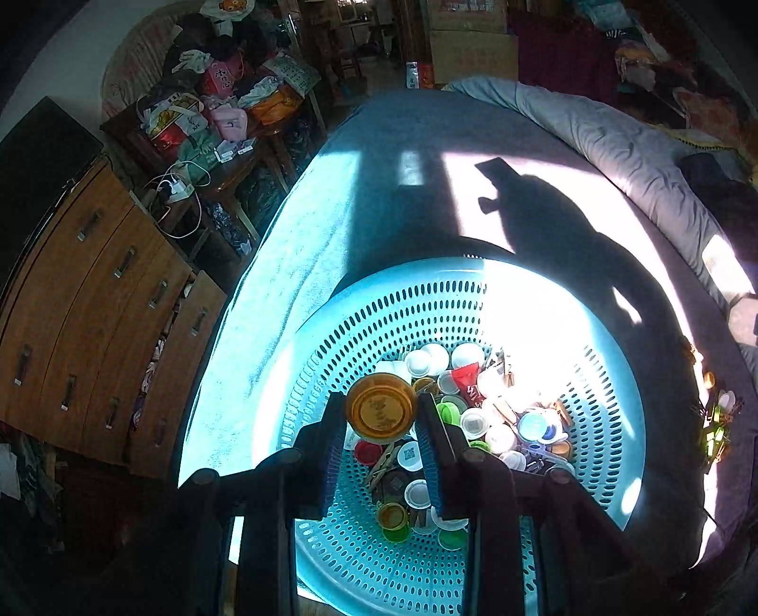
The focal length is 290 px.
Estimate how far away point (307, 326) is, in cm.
26.6
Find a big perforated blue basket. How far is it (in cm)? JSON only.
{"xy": [370, 331], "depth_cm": 30.5}
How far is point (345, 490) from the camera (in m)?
0.264
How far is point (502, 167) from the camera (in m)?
0.529
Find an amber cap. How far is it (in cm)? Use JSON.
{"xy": [381, 407], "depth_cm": 10.9}
